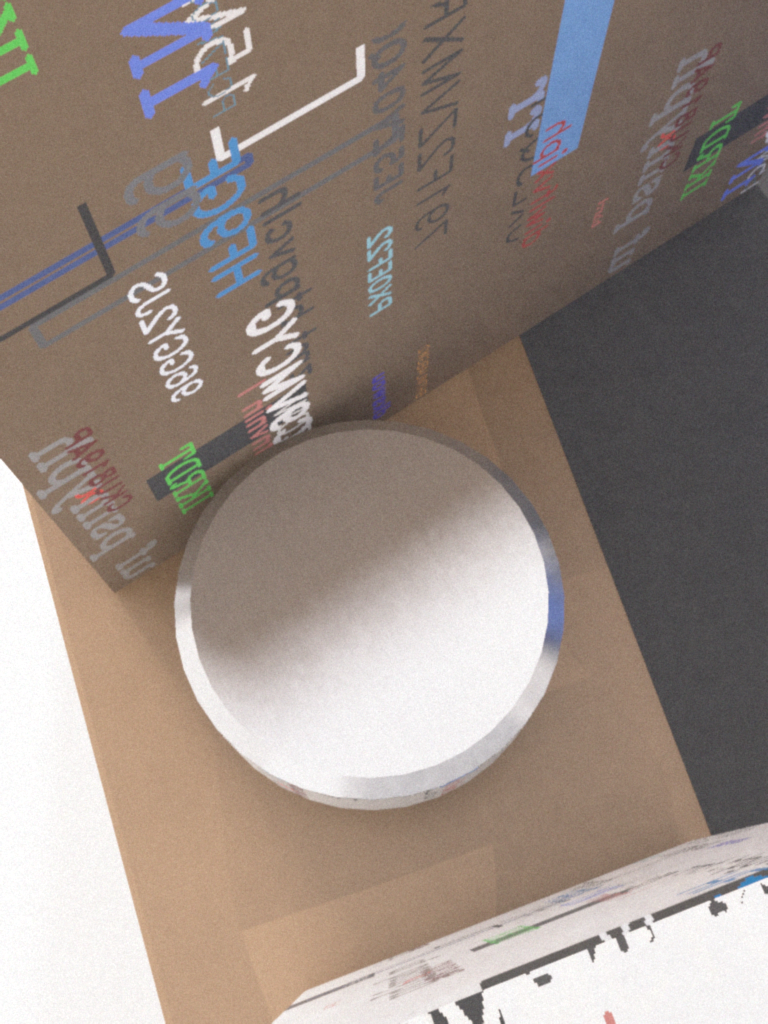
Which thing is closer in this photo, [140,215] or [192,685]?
[140,215]

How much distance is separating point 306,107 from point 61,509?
10.0cm

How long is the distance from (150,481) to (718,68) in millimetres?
147

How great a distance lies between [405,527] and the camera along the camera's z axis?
0.857 ft

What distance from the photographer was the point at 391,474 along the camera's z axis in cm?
26.5

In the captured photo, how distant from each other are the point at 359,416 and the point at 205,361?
7.7cm

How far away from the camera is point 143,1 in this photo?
0.455 feet

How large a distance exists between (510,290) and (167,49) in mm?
147

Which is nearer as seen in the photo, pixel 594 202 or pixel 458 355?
pixel 594 202

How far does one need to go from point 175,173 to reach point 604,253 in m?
0.158

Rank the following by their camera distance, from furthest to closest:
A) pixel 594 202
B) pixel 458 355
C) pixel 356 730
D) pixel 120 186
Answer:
pixel 458 355
pixel 594 202
pixel 356 730
pixel 120 186

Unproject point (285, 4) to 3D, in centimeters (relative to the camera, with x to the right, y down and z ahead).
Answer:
(-1.3, -6.5, 15.4)

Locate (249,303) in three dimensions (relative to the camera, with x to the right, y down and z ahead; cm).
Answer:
(-2.4, -3.7, 21.3)

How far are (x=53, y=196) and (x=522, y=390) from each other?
6.78 inches

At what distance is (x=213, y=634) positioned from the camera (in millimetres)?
254

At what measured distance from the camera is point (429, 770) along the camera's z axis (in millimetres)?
245

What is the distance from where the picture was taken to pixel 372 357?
0.267m

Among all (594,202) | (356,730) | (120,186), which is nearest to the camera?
(120,186)

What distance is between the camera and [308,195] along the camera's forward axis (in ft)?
0.639

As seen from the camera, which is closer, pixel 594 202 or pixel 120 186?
pixel 120 186

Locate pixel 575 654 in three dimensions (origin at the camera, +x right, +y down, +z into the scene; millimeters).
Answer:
(46, 34, 288)

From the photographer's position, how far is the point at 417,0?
6.67 inches

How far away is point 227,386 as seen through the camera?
0.770ft
